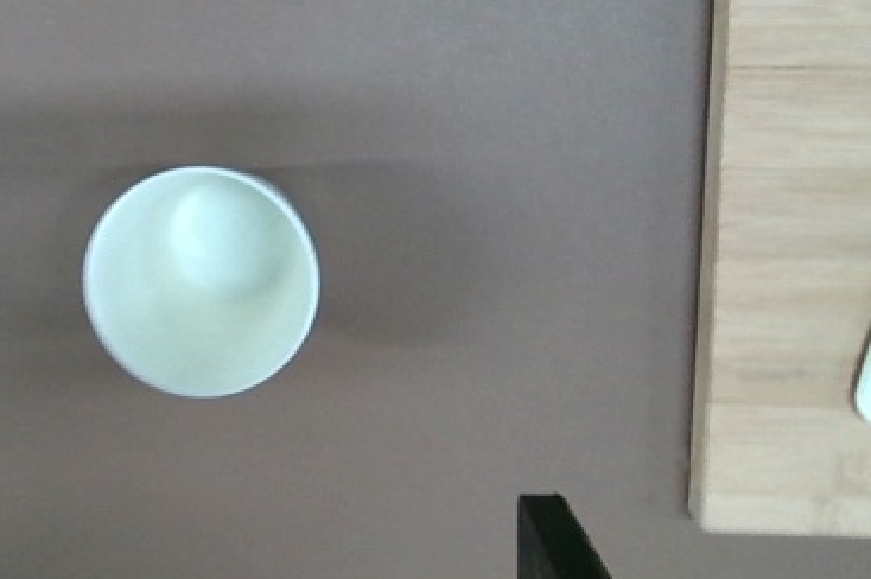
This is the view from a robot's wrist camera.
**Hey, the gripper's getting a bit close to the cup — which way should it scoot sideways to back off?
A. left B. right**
B

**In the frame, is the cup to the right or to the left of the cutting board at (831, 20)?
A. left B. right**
A

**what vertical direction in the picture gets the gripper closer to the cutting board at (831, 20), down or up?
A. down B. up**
B

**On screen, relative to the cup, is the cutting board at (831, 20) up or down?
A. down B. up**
B

